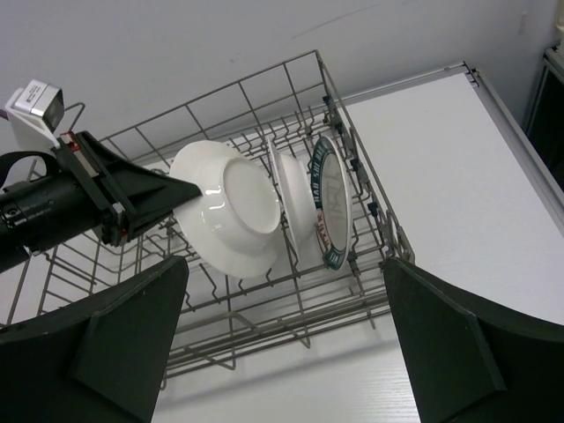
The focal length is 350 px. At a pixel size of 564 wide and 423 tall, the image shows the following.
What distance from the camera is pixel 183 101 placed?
2.581 feet

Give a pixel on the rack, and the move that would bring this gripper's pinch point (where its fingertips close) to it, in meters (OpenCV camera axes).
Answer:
(264, 304), offset (-0.033, 0.113, 0.380)

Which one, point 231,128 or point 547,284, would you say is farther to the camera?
point 231,128

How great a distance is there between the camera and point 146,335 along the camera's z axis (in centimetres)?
10.8

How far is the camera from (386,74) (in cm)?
75.9

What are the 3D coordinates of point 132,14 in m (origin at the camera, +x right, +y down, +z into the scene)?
(-0.292, -0.377, 0.641)

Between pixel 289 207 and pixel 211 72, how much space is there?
0.471 metres

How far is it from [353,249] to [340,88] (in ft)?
1.400

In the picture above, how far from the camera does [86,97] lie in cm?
76.6

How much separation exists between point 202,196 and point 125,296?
27.5cm

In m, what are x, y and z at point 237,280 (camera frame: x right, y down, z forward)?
(-0.083, 0.105, 0.566)

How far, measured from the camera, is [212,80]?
2.466ft

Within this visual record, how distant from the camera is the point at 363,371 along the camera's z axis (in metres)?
0.442

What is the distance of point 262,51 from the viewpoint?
0.708 metres

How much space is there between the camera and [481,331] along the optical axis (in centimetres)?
7.6

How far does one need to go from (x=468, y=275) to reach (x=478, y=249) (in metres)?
0.043

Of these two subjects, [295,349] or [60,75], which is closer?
[295,349]
